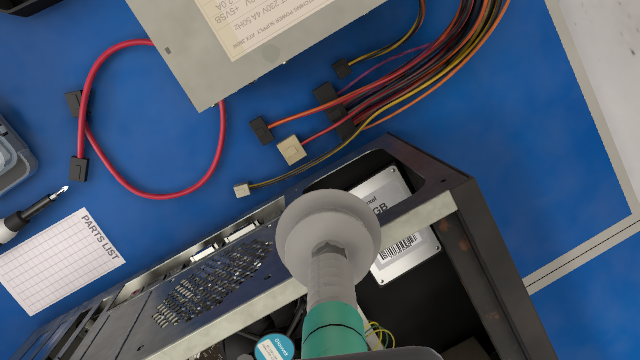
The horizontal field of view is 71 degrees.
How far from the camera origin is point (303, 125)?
385 millimetres

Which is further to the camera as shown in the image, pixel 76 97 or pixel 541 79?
pixel 541 79

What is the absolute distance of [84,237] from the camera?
0.387 meters

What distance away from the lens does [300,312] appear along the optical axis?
351mm

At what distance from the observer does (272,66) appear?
0.740ft

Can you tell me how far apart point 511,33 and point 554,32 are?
0.039 metres

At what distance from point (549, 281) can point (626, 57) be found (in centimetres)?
27.8

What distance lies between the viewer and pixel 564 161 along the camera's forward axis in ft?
1.376

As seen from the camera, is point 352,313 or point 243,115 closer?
point 352,313

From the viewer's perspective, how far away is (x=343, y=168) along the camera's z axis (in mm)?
395

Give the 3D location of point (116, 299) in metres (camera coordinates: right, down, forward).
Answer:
(-0.179, 0.105, 0.391)

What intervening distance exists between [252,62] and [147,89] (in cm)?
17.7

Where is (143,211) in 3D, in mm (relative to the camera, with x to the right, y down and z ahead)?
(-154, 27, 388)

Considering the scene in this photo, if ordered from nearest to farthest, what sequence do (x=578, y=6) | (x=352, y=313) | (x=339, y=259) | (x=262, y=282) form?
(x=352, y=313), (x=339, y=259), (x=262, y=282), (x=578, y=6)

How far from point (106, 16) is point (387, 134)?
9.64 inches

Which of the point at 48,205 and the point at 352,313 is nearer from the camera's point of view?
the point at 352,313

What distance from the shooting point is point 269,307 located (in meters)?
0.231

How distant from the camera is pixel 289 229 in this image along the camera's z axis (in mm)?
184

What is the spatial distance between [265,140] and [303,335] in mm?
269

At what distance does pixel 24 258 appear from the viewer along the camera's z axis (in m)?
0.386

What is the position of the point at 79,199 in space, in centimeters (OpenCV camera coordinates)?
(-20.5, 1.7, 38.0)

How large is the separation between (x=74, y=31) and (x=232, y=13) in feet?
0.660

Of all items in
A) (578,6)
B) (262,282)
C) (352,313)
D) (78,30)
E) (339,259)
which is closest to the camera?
(352,313)
